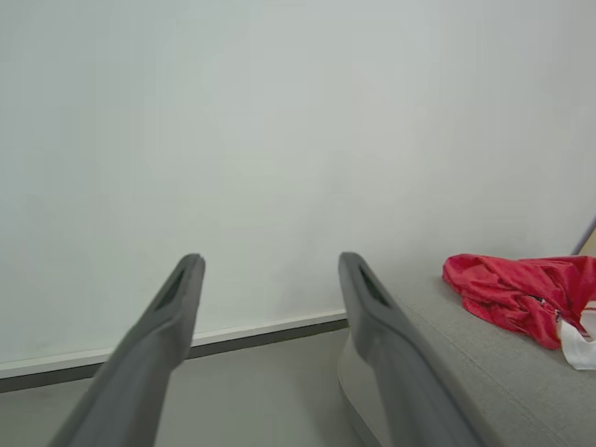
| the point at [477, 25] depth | 69.6 centimeters |
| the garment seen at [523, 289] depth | 52.1 centimeters |
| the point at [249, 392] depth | 70.1 centimeters |
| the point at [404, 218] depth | 86.7 centimeters |
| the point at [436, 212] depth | 91.6 centimeters |
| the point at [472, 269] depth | 57.0 centimeters |
